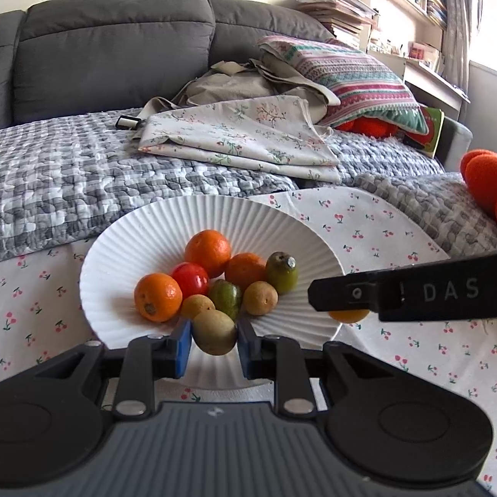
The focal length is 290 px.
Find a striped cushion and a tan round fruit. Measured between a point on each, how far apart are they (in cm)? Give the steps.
Striped cushion: pixel (367, 88), depth ≈ 47.9 cm
Tan round fruit: pixel (259, 296), depth ≈ 20.9 cm
Difference in the image plane ≈ 50.3 cm
Depth difference = 47.9 - 20.9 = 27.0 cm
Straight-line distance = √(difference in the image plane² + depth difference²) = √(50.3² + 27.0²) = 57.1 cm
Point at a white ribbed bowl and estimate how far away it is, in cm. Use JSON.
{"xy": [149, 239], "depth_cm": 26.7}
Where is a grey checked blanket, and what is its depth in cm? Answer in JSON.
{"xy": [4, 194], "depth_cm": 26.7}
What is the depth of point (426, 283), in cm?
7.4
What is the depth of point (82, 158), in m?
0.343
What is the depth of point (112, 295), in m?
0.206
